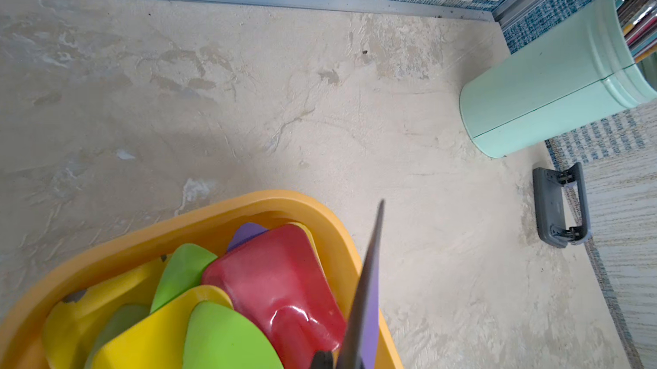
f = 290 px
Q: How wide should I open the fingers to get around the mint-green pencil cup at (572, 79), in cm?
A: 9.6cm
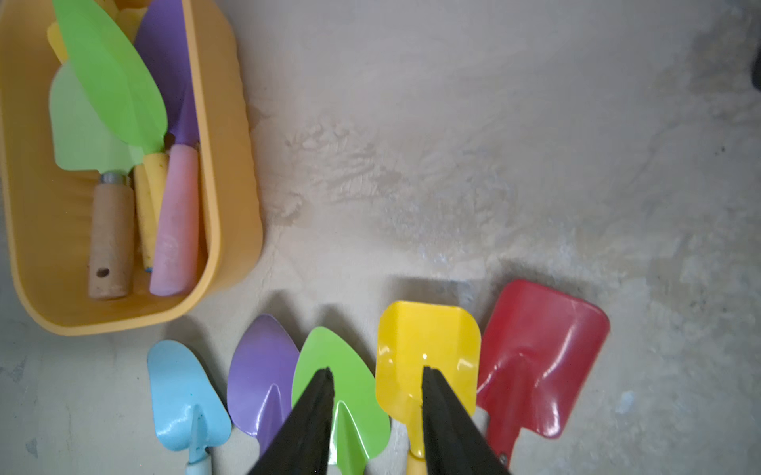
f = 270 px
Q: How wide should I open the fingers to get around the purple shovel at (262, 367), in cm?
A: 5.3cm
